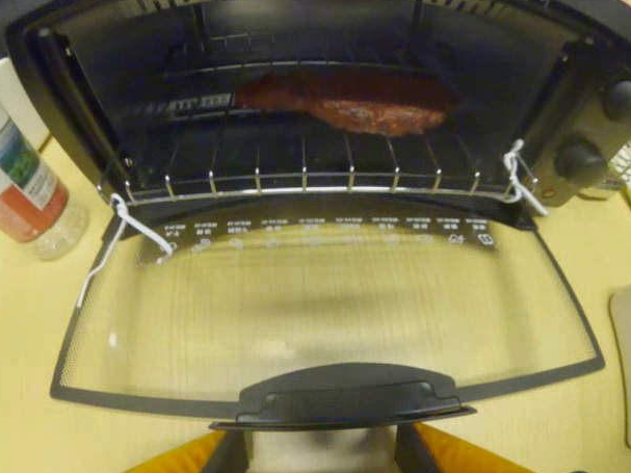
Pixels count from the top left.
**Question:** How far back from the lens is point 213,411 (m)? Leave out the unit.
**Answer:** 0.145

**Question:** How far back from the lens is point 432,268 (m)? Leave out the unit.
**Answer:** 0.200

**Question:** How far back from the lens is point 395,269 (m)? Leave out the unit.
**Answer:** 0.199

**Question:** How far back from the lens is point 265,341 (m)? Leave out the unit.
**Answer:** 0.171

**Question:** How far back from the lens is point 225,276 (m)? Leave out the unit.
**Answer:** 0.197

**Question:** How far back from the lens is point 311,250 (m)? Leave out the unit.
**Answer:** 0.208

